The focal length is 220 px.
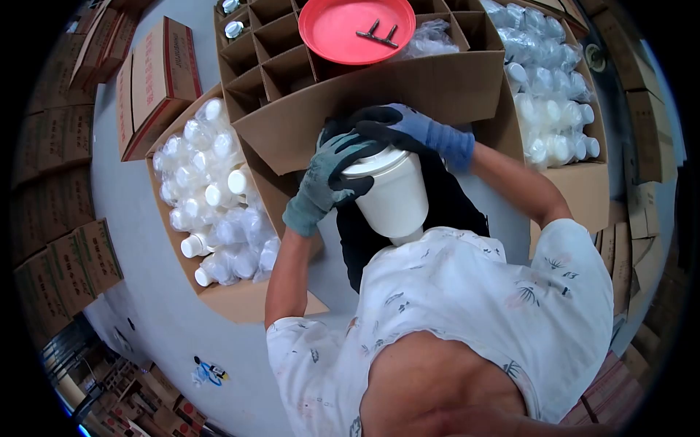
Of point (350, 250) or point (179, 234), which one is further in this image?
point (179, 234)

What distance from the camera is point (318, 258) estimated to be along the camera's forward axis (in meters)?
0.933

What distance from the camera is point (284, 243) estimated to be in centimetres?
33.5

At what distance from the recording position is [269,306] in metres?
0.334

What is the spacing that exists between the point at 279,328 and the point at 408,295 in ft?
0.693

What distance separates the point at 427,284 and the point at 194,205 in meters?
0.792

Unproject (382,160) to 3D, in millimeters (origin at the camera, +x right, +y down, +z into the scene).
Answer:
(43, -75, 288)

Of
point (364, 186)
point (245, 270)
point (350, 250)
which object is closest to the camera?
point (364, 186)

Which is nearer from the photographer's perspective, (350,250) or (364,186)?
(364,186)

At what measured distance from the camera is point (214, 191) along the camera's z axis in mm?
642

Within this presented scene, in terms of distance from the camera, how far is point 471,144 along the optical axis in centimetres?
24.3

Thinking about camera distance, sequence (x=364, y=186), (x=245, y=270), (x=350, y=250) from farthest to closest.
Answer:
(x=245, y=270), (x=350, y=250), (x=364, y=186)

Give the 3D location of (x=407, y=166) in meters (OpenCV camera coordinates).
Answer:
(0.077, -0.068, 0.291)

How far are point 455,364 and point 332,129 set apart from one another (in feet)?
1.152

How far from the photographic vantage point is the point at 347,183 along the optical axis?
0.903ft

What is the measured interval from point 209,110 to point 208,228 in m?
0.416

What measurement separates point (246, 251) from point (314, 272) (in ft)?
1.068

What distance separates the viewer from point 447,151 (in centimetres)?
25.9

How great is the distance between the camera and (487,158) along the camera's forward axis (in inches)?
9.78

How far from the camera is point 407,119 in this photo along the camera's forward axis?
0.849 feet

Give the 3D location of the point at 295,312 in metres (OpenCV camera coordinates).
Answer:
(-0.093, 0.162, 0.349)

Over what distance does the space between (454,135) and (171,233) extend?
101.5cm
